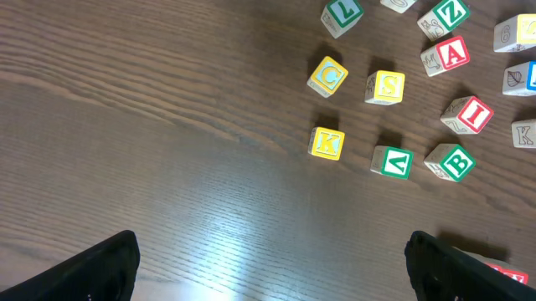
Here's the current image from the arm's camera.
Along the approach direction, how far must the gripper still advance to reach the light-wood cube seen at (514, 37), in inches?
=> 9in
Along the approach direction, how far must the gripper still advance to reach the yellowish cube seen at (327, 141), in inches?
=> 7in
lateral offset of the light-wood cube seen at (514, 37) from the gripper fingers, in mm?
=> 257mm right
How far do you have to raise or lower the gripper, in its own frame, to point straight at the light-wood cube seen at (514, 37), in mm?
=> 55mm up
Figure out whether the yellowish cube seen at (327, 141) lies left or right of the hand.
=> right
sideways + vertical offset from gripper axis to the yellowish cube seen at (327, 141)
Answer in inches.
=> 2in right / 2in down
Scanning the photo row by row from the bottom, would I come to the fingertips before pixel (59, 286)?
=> no
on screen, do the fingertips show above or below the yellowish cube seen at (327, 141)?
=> below
